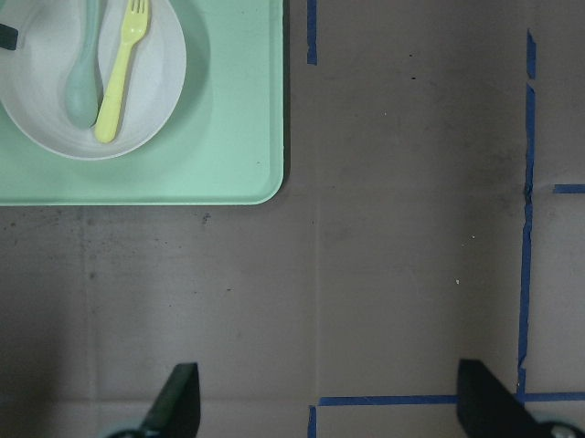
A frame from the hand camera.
Prompt: What is the distance between the camera and the plate at x=35, y=70? Report lengths in centimetres.
Response: 43.7 cm

Prompt: How far would the fingers have to move in a straight line to touch the fork? Report lengths in centimetres.
Response: 41.1 cm

Prompt: Which way to the plate at x=35, y=70 from the tool tip, left or right?
Response: Left

Prompt: tool tip to the spoon at x=82, y=90, in tool frame
Report lengths in centimetres.
Response: 23.1 cm to the left, 15.9 cm up, 29.6 cm forward

